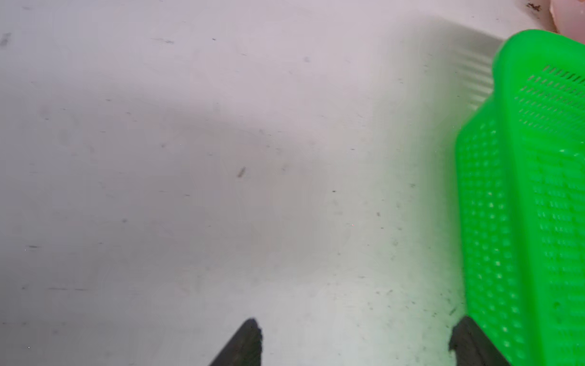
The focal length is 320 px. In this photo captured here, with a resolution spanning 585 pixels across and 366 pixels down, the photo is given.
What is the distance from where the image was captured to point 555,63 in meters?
0.216

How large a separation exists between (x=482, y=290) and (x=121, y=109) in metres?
0.270

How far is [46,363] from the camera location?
0.650 feet

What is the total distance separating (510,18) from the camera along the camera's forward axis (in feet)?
1.142

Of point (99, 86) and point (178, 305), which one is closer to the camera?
point (178, 305)

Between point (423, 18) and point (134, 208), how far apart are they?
307 mm

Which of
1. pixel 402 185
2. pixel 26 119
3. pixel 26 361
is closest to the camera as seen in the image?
pixel 26 361

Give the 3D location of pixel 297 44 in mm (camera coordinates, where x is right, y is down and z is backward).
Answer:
(6, -112, -273)

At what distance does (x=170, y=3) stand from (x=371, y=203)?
21.1 cm

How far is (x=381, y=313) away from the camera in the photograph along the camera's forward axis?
0.765ft

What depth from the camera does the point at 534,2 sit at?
36.8cm

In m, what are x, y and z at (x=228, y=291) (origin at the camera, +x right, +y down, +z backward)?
(-0.036, 0.061, -0.219)

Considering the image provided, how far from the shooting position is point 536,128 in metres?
0.283

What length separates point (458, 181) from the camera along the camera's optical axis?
0.860 ft

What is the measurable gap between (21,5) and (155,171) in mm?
133

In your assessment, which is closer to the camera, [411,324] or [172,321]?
[172,321]

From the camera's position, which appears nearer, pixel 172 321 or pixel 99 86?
pixel 172 321

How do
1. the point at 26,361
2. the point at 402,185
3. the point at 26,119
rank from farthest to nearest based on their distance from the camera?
1. the point at 402,185
2. the point at 26,119
3. the point at 26,361

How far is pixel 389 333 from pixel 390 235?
64 mm

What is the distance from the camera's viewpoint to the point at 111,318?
0.207m

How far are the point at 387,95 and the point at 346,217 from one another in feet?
0.375

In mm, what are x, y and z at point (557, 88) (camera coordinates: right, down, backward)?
(233, -77, -238)

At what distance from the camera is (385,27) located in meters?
0.299
